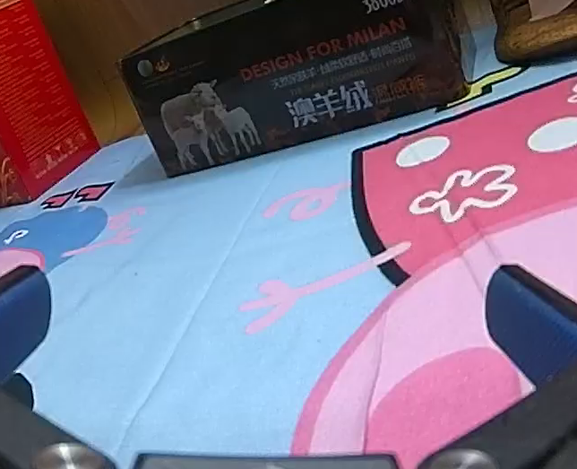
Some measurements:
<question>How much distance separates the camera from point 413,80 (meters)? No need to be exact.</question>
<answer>0.35</answer>
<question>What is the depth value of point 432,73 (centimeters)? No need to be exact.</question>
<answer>34</answer>
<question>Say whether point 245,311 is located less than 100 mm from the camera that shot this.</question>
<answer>no</answer>
